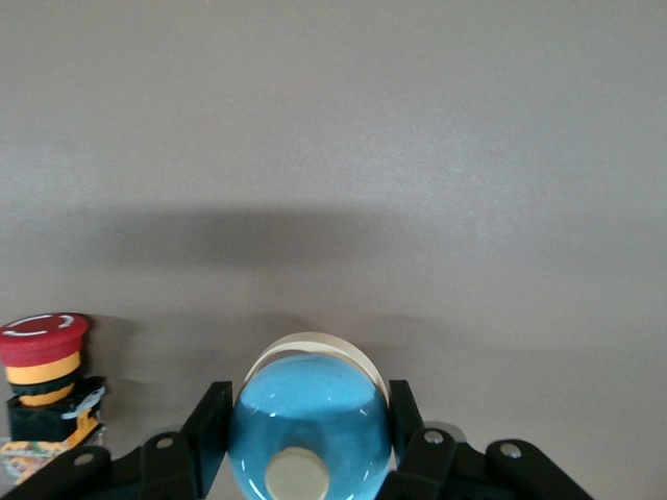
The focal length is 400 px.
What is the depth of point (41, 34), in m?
0.20
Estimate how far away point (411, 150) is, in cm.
20.1
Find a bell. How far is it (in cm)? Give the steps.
Location: (309, 425)
Opposite edges: (232, 416), (388, 416)
Size in the image = 388 - 232 = 156 px
Actual size ≈ 5.3 cm
Distance = focal length * actual size / size in the image = 400 * 5.3 / 156 = 13.6 cm
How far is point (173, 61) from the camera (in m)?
0.20
